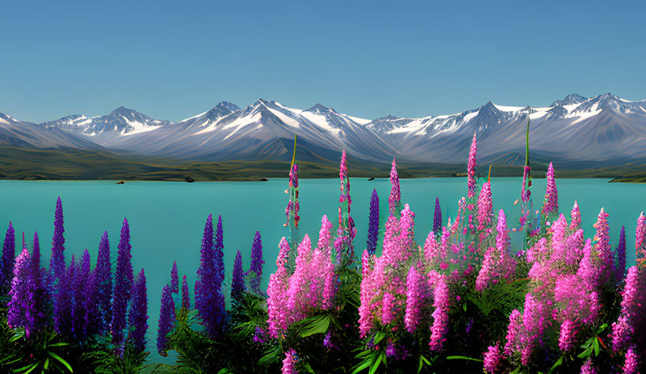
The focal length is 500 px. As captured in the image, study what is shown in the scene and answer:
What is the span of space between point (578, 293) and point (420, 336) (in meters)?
1.30

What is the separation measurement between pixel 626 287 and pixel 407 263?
1.68 meters

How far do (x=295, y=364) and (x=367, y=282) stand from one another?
42.2 inches

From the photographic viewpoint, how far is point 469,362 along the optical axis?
483 cm

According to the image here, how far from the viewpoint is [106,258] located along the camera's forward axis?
899 centimetres

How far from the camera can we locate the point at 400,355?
15.5 feet

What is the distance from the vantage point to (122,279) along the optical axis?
31.6ft

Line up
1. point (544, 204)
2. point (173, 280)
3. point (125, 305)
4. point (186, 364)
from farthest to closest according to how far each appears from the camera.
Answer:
point (173, 280), point (125, 305), point (544, 204), point (186, 364)

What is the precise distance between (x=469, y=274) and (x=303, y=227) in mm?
24440

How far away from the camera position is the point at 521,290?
504 cm

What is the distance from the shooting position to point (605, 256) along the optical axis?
190 inches

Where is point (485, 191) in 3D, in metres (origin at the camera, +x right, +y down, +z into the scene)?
(1.72, 0.03, 5.69)

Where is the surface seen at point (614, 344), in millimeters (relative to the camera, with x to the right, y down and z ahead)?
(2261, 1232, 4419)

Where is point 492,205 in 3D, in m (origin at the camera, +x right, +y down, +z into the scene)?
(1.84, 0.19, 5.88)

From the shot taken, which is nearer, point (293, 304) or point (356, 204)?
point (293, 304)

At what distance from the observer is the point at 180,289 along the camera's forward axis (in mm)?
12747

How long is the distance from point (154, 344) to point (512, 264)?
20854 millimetres

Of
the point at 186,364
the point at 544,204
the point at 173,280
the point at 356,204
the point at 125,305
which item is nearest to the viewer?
the point at 186,364

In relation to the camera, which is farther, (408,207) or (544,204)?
(544,204)

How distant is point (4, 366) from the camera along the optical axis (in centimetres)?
446

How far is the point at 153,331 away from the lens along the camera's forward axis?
1074 inches

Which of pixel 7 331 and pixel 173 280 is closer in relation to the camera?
pixel 7 331

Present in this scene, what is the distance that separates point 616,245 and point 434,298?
5.07 metres
